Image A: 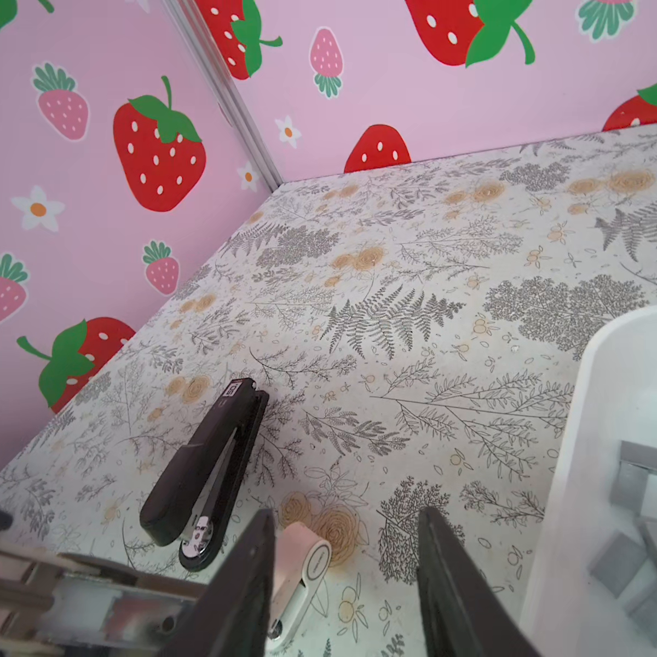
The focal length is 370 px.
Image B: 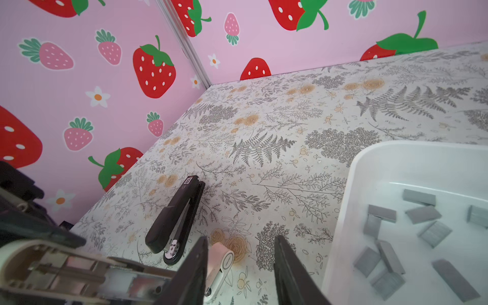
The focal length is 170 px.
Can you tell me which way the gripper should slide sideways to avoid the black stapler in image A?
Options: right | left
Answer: right
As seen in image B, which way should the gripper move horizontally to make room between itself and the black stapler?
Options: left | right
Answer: right
